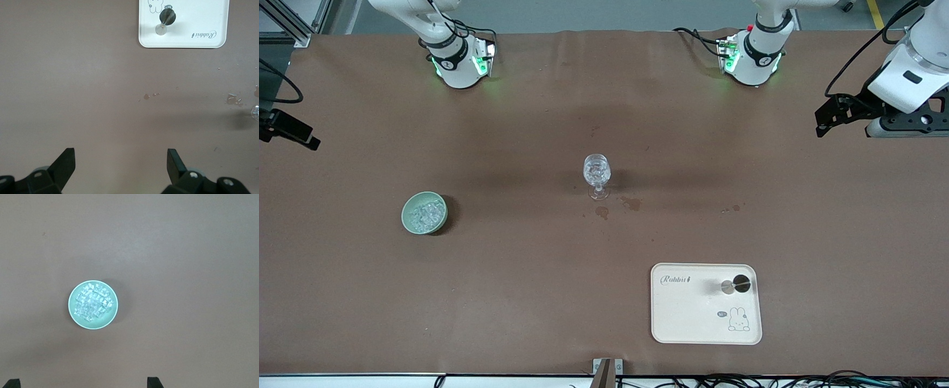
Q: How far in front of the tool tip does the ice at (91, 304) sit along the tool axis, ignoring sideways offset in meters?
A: 0.440 m
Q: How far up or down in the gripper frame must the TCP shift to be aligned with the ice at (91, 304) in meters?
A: up by 0.008 m
